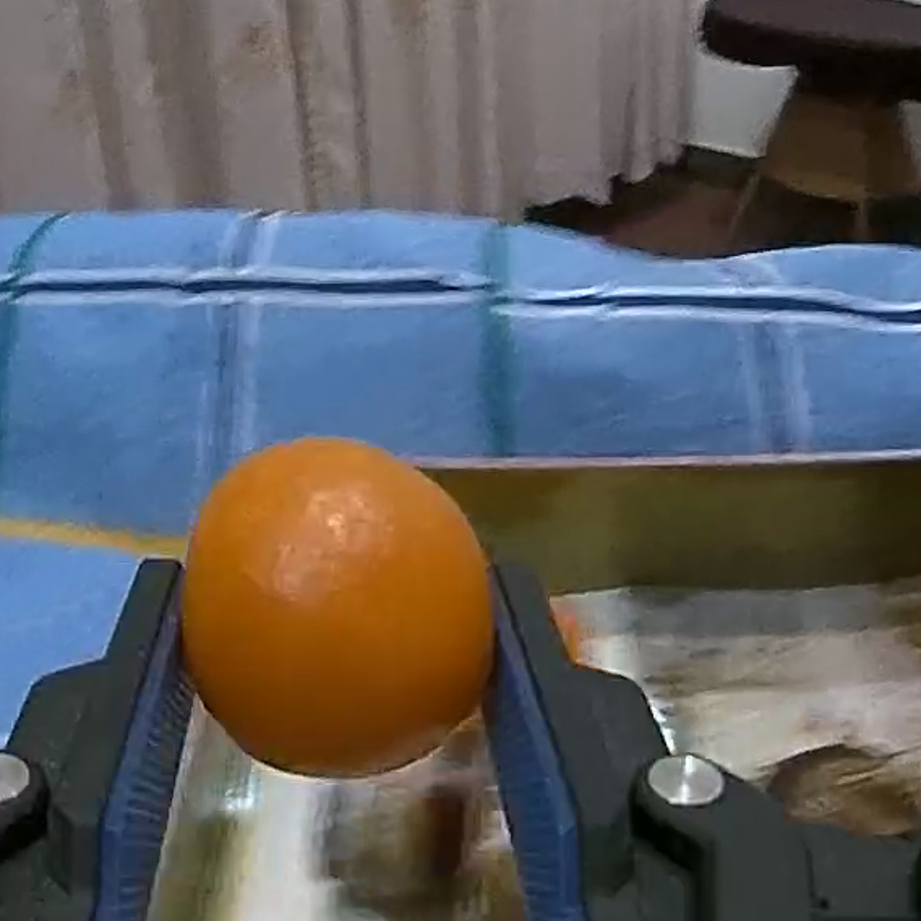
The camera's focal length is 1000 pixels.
Does the whole orange @ <338, 623> span more than 47 mm in width? Nope.
If the robot picked up the whole orange @ <338, 623>, would it need to carry it left or right to reach the blue checked cloth @ <13, 404>? left
From where the camera sits, is the blue checked cloth @ <13, 404> closer or farther than the whole orange @ <338, 623>? farther
